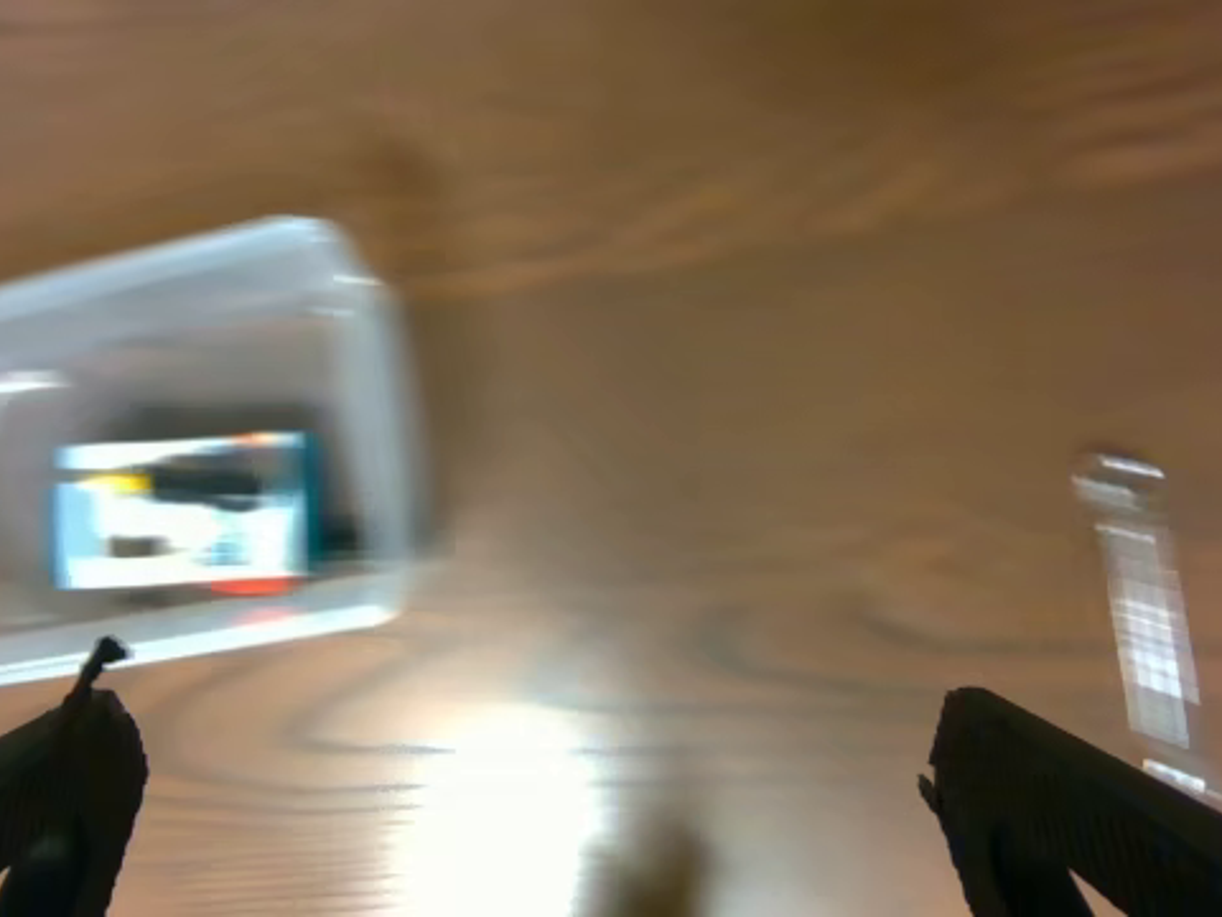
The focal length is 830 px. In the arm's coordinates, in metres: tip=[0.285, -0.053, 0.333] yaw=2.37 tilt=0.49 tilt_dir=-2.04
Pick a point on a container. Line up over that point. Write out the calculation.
Container: pixel (222, 332)
Where the gripper would land: (636, 547)
Gap right in the picture ≈ -0.237 m
Gap up in the picture ≈ 0.119 m
Picture right, in the arm's axes = (cos(yaw), sin(yaw)) = (cos(2.37), sin(2.37)) = (-0.717, 0.697)
Picture up, in the arm's axes = (-sin(yaw), cos(yaw)) = (-0.697, -0.717)
Move = gap right × picture right + gap up × picture up = -0.237 × (-0.717, 0.697) + 0.119 × (-0.697, -0.717) = (0.087, -0.251) m
Goal = tip + move = (0.285, -0.053) + (0.087, -0.251) = (0.372, -0.304) m
Distance to move = √(0.087² + (-0.251)²) = 0.266 m
Lined up before moving (within 0.02 m)? 0.266 ≥ 0.02, so no
